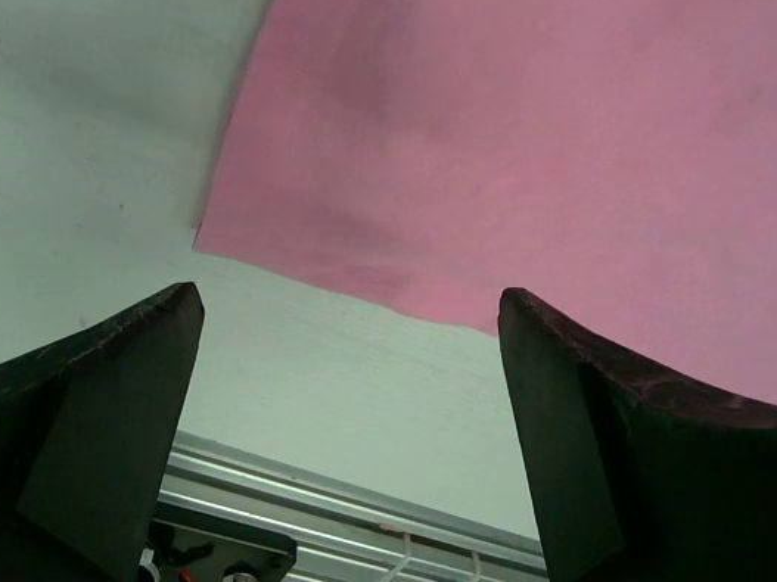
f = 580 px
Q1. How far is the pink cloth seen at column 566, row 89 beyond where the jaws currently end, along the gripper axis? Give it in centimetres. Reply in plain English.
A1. 7.0 centimetres along the approach axis.

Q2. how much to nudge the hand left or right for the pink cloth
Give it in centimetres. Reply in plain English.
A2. For the pink cloth: 6.8 centimetres right.

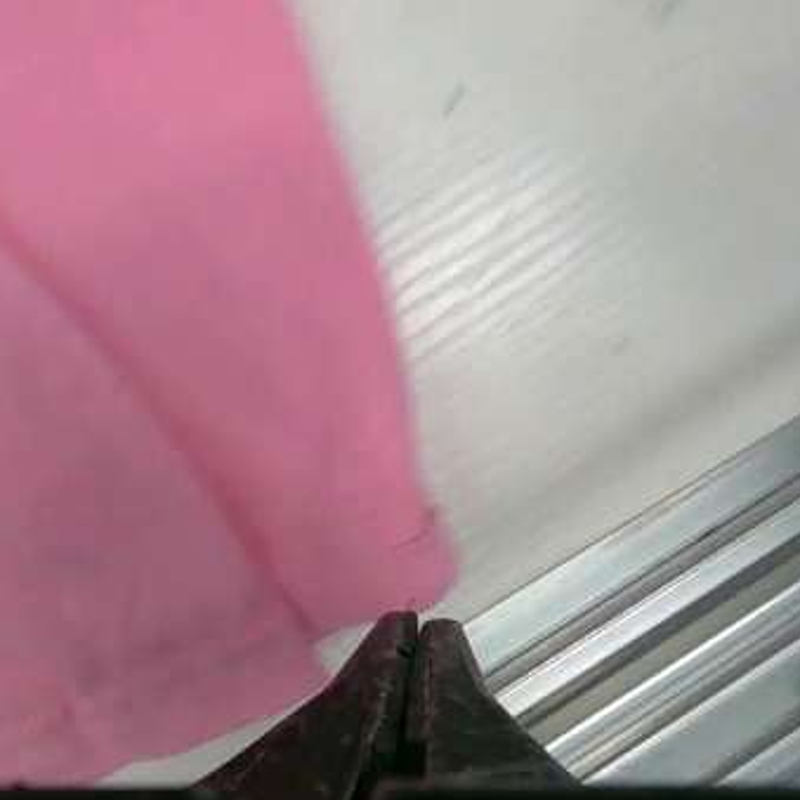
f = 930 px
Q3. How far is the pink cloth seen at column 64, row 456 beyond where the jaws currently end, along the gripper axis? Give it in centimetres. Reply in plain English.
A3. 4.2 centimetres along the approach axis.

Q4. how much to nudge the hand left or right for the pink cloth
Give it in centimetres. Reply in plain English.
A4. For the pink cloth: 7.0 centimetres left.

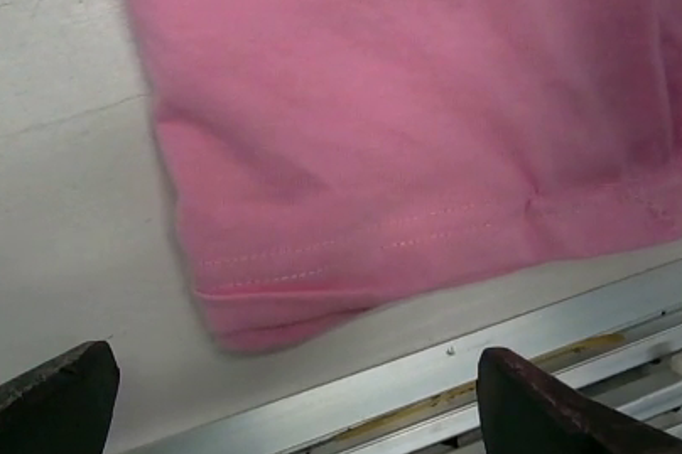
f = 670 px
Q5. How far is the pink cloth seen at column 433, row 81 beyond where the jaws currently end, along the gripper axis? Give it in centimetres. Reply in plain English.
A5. 7.3 centimetres along the approach axis.

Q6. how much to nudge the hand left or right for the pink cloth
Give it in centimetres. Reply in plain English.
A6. For the pink cloth: 3.6 centimetres right.

